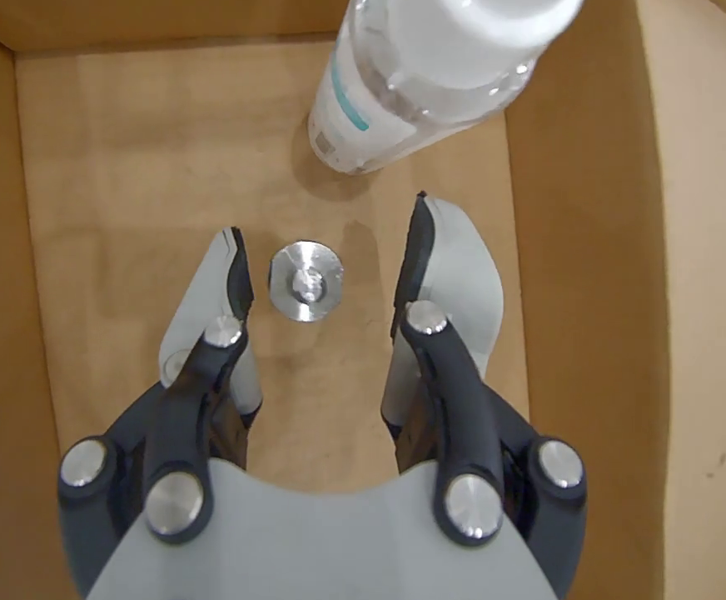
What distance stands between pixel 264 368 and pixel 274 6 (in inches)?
5.61

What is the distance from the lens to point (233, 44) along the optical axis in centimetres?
14.4

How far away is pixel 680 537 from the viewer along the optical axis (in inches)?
6.03

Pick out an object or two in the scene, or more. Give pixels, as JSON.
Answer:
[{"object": "round metal disc", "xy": [305, 291]}]

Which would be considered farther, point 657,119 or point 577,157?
point 577,157

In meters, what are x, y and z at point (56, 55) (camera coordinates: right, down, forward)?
(-0.120, -0.093, 0.131)

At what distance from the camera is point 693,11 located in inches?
5.24

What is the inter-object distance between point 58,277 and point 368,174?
0.131 m

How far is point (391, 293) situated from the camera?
0.178 meters

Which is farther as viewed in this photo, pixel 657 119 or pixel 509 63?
pixel 657 119

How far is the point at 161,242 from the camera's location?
0.506 ft

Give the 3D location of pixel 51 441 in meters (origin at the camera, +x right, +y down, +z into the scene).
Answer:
(-0.123, 0.056, 0.156)

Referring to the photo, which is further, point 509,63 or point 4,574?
point 4,574

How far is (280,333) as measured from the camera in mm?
171

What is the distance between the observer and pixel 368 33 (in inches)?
2.73

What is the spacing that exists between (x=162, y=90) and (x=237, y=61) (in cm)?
3.2

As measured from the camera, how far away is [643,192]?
0.126m

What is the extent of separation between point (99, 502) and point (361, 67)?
92mm
